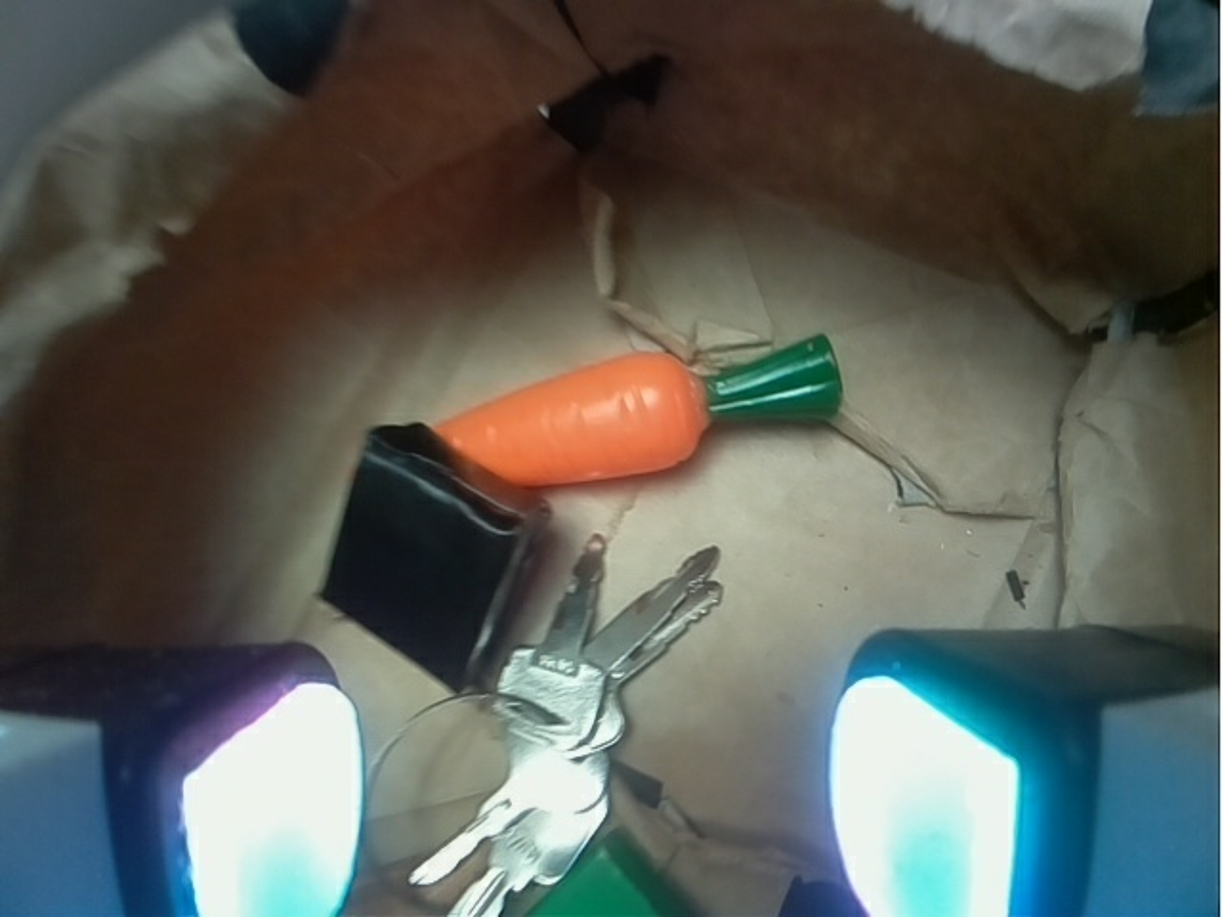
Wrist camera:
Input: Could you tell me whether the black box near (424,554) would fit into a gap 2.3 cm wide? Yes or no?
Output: no
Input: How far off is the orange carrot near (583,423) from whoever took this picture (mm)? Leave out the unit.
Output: 151
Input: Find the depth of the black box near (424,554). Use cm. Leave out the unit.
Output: 14
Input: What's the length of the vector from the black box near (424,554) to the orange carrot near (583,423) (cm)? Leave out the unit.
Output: 5
